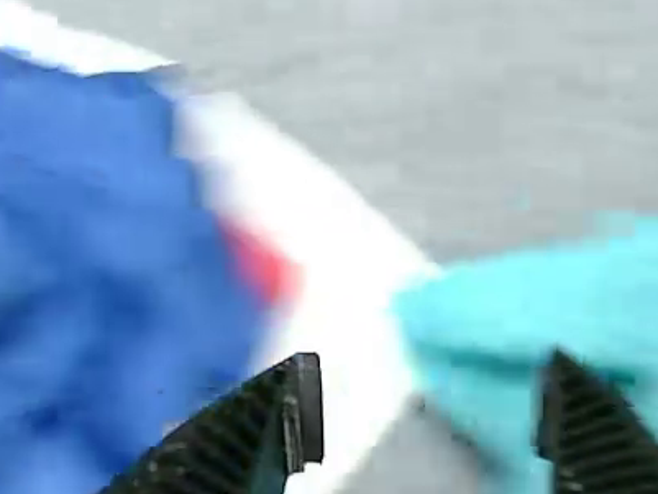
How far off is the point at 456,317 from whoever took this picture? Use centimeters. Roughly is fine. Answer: 22cm
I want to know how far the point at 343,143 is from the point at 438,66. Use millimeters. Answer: 39mm
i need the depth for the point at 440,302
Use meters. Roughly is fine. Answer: 0.23m
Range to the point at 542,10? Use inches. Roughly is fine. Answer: 9in
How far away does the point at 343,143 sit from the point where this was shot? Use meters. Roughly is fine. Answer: 0.23m
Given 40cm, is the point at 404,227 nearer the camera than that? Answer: Yes
